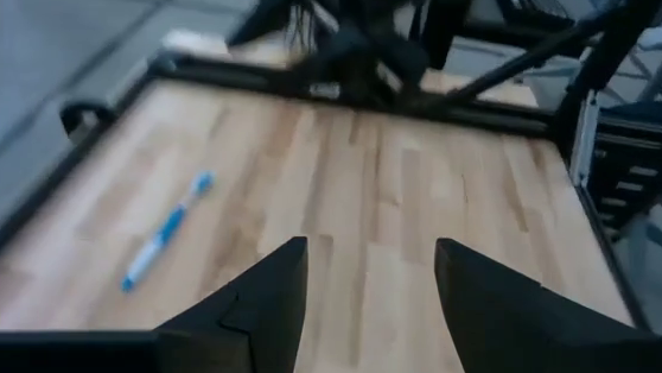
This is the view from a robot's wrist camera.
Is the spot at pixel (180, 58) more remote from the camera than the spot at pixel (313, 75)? yes
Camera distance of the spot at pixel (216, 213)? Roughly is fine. 494 millimeters
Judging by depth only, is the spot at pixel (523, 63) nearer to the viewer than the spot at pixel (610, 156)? yes
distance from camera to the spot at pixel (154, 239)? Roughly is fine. 450 millimeters
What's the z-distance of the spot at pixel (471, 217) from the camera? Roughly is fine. 532 millimeters
